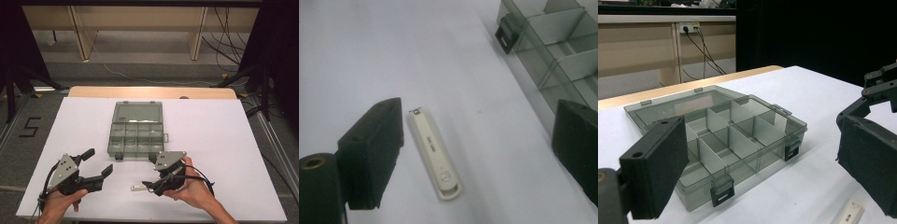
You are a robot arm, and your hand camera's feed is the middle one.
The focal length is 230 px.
* **estimated depth of the stick at (434, 153) (cm):** 16.1
* **the stick at (434, 153) breadth (cm):** 1.7
* **the stick at (434, 153) length (cm):** 7.0
